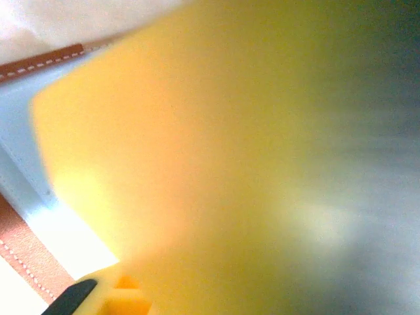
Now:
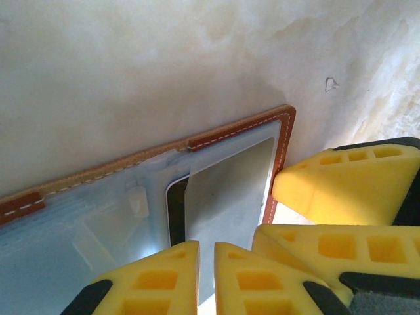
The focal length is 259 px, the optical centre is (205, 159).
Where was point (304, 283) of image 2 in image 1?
on the gripper
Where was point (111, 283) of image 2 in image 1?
on the gripper
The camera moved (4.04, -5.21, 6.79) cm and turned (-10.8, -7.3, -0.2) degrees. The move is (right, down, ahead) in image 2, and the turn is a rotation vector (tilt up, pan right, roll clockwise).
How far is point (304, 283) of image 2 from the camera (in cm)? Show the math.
Same point in image 1: it moves with the camera, so can't triangulate
Depth ~ 6.3 cm
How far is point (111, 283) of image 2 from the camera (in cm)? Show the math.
Same point in image 1: it moves with the camera, so can't triangulate
Depth ~ 6.3 cm
